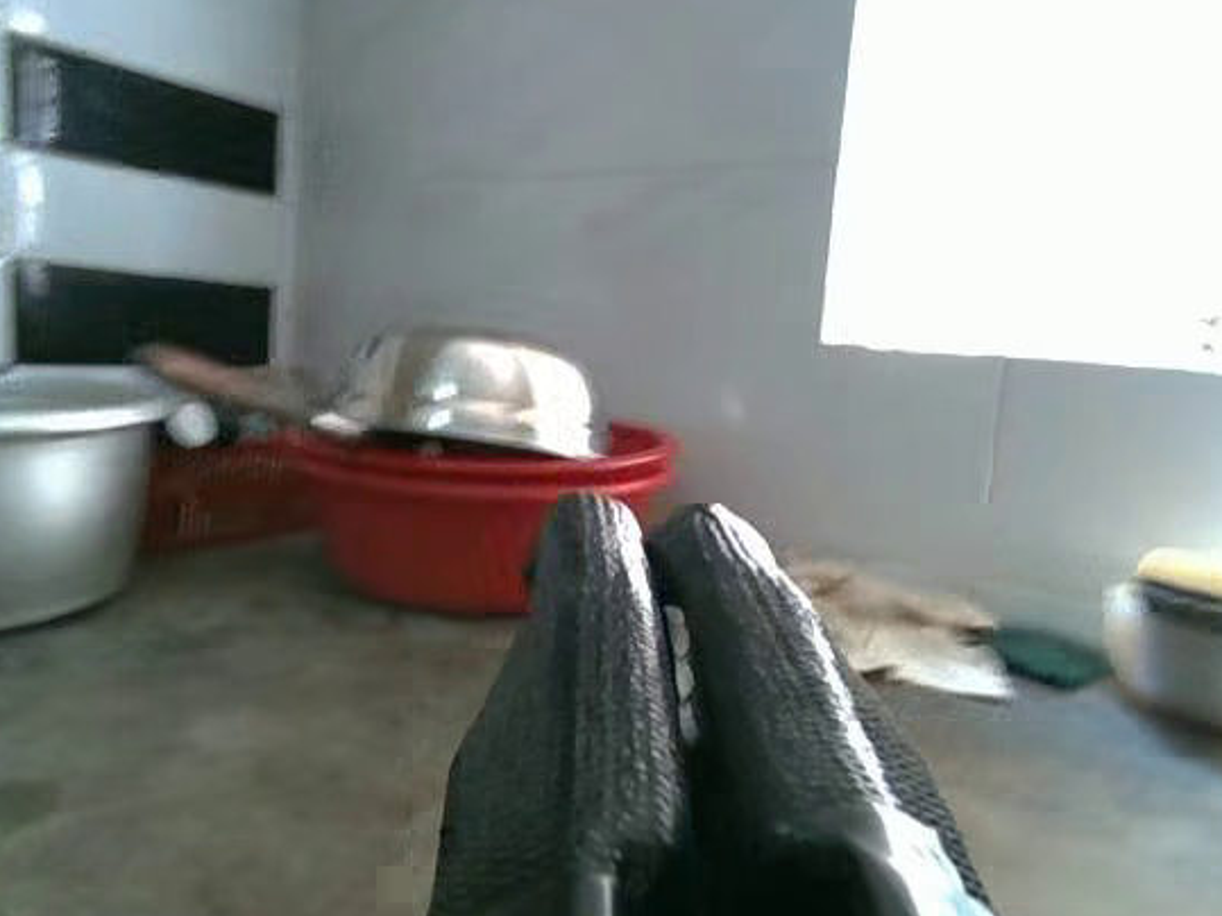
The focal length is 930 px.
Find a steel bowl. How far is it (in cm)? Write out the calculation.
Pixel: (425, 382)
Opposite edges: (342, 374), (594, 403)
Size in the image = √((594 − 342)² + (403 − 374)²) = 254 px
Actual size ≈ 17.7 cm
Depth = focal length × actual size / size in the image = 930 × 17.7 / 254 = 64.8 cm
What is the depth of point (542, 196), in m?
0.850
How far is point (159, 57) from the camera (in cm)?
88.4
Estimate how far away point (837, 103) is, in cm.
72.9
